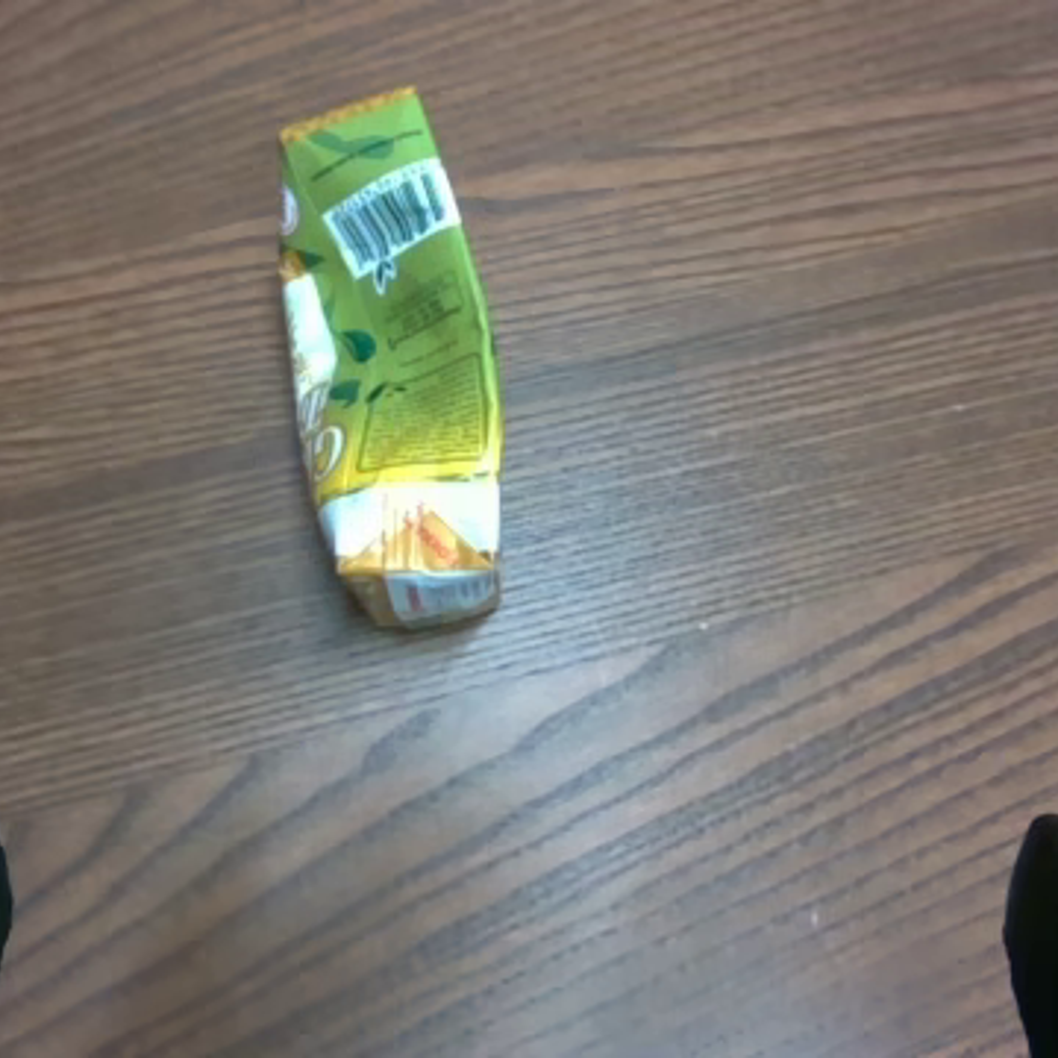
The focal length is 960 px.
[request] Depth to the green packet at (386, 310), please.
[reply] roughly 239 mm
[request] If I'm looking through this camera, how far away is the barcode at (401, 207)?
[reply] roughly 239 mm
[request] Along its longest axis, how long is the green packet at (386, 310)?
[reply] roughly 136 mm
